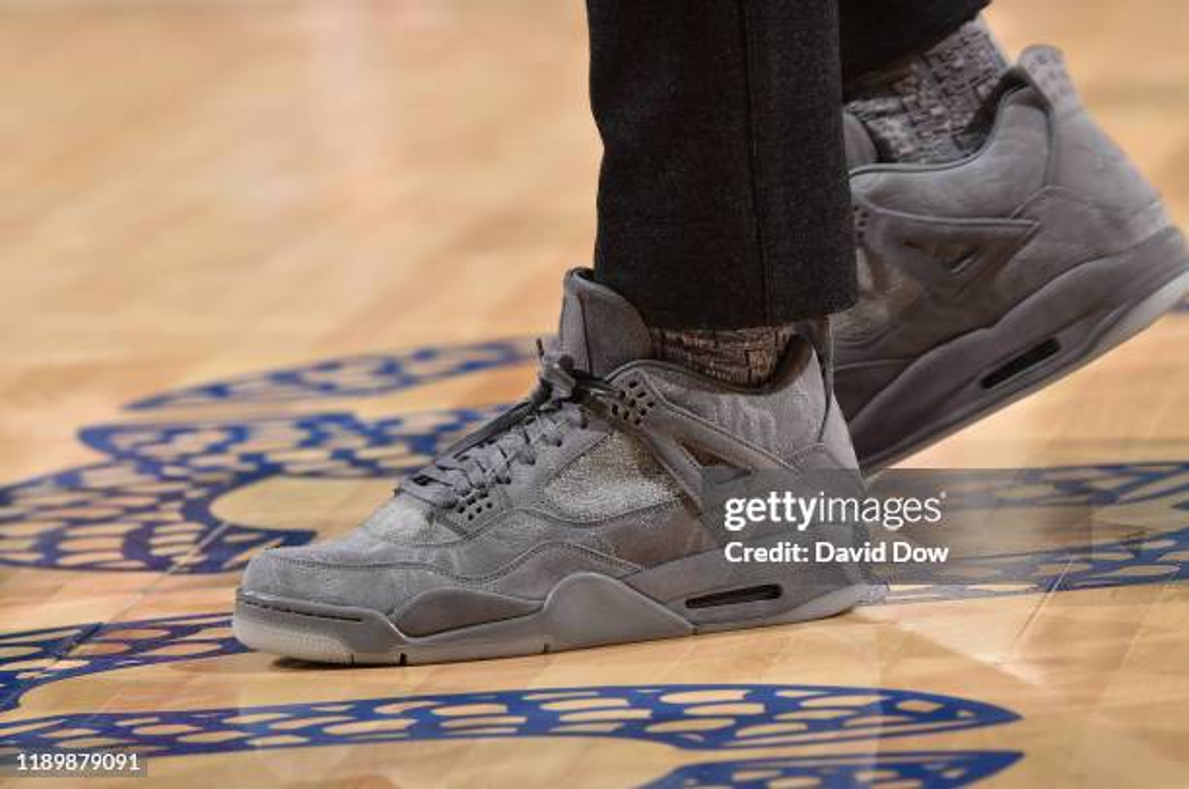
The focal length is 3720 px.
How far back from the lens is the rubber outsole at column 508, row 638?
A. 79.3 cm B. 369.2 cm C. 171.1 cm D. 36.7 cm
C

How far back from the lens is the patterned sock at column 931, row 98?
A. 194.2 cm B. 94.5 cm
A

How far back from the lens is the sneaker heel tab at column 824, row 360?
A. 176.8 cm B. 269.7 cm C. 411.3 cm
A

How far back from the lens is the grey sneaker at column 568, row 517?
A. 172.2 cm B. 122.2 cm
A

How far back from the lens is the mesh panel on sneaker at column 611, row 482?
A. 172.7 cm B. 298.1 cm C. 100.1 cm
A

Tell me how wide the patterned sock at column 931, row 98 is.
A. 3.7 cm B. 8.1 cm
B

